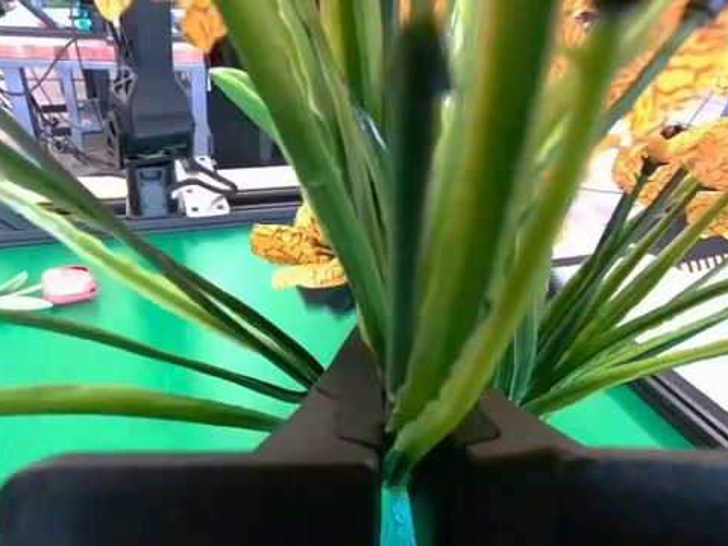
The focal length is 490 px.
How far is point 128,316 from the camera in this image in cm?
43.1

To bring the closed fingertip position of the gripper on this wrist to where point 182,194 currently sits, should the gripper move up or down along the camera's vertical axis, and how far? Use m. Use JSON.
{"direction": "up", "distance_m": 0.107}

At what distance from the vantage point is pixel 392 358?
0.086 meters

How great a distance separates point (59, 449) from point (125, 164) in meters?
0.318

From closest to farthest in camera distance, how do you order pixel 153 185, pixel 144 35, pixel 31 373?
pixel 31 373 → pixel 144 35 → pixel 153 185

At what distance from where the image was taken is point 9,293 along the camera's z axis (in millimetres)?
425

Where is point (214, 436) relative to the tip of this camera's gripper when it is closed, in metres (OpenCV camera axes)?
(-0.107, 0.096, 0.225)

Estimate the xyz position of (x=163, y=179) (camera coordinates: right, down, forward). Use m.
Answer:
(-0.225, -0.105, 0.534)

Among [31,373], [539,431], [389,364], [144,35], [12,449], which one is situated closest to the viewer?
[539,431]

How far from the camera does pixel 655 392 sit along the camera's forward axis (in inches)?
16.27

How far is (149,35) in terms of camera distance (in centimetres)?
44.9

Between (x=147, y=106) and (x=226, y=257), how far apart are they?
6.74 inches

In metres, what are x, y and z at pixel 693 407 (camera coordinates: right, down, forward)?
(0.256, 0.104, 0.398)

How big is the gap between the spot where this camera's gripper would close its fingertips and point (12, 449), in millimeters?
318

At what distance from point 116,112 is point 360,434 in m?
0.521

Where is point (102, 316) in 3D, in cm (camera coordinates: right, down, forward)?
(-23.6, 3.9, 42.5)

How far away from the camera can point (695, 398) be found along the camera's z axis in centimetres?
40.7

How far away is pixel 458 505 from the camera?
0.063 metres

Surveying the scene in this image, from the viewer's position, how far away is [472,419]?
6.6cm

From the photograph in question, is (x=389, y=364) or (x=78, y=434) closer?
(x=389, y=364)

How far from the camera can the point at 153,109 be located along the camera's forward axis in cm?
48.0

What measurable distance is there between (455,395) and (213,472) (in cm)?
4.5

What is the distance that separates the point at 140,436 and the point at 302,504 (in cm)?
34.1

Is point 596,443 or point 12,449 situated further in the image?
point 596,443

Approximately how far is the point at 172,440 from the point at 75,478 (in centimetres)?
33.0

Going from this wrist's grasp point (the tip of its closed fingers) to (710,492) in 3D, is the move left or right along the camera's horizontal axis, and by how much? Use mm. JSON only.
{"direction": "right", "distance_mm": 21}

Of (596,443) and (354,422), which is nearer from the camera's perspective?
(354,422)
